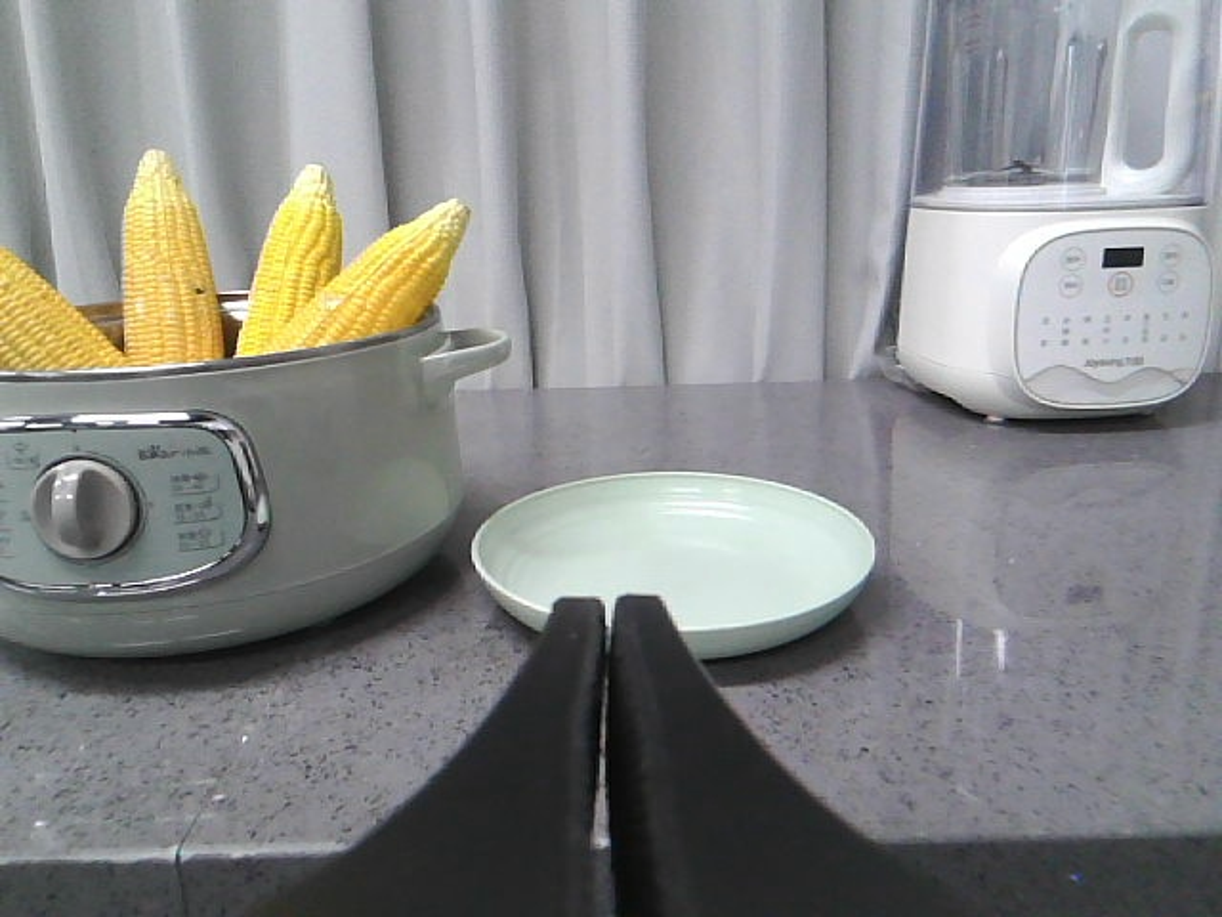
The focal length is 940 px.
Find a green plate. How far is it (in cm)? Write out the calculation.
Pixel: (673, 558)
Edge pixels: (480, 528), (860, 591)
Size in pixels = sqrt((860 - 480)**2 + (591 - 528)**2) = 385 px
Physical size ~ 19.2 cm
Depth = focal length * physical size / size in pixels = 940 * 19.2 / 385 = 46.9 cm
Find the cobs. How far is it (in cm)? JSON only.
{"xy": [168, 258], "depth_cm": 52.5}
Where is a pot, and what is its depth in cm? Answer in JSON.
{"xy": [212, 497], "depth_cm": 37.5}
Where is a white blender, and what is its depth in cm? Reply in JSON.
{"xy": [1054, 213], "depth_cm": 69.3}
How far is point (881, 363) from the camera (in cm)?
90.5
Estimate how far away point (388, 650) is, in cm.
42.3
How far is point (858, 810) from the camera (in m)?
0.316
